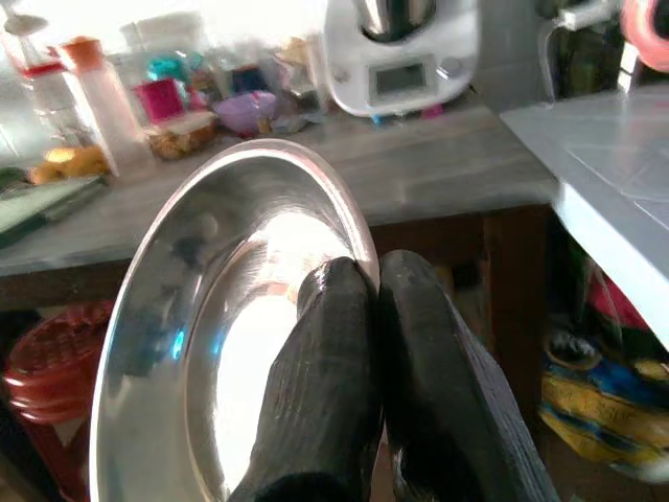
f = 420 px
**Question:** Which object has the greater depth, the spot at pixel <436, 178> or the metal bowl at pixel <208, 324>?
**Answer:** the spot at pixel <436, 178>

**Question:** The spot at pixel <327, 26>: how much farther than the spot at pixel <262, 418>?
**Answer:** 760 mm

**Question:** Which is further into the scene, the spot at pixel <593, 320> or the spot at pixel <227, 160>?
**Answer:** the spot at pixel <593, 320>

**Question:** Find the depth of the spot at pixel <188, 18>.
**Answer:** 1010 mm

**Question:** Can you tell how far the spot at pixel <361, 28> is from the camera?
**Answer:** 804 mm

